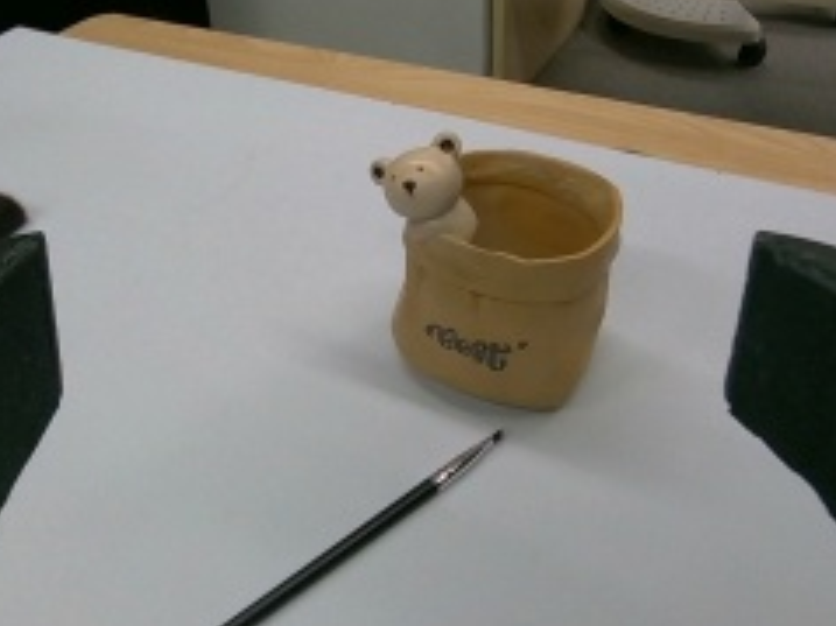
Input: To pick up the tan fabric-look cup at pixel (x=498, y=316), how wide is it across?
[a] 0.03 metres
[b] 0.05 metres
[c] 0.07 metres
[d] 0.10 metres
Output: c
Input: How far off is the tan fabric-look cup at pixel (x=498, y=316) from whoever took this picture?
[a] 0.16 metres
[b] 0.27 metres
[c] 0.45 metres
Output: b
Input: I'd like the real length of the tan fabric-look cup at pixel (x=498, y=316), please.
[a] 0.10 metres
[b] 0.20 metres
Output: a
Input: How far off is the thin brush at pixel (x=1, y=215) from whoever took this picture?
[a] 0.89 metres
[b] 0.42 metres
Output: b
